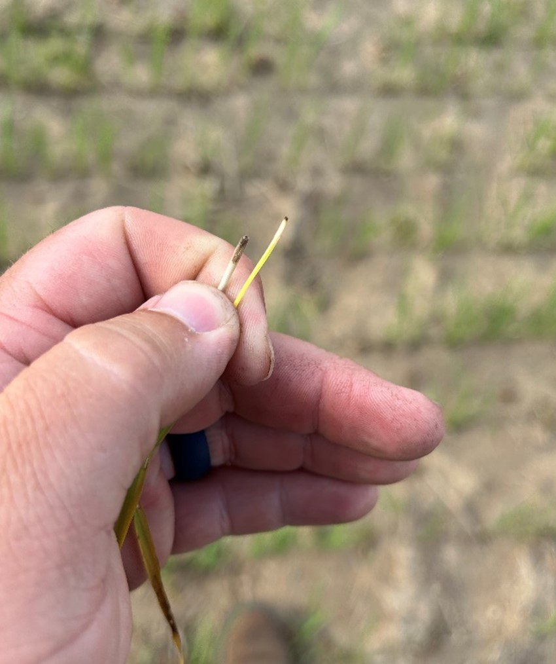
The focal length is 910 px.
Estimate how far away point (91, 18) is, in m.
0.447
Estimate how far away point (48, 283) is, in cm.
26.3
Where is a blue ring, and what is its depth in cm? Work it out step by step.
Position in the image: (189, 456)
Edges: (185, 433), (193, 480)
Span in the image = sqrt((193 - 185)**2 + (480 - 433)**2) = 48 px
True span ~ 1.6 cm
Depth = focal length * true span / span in the image = 910 * 1.6 / 48 = 30.3 cm
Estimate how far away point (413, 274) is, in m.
0.411
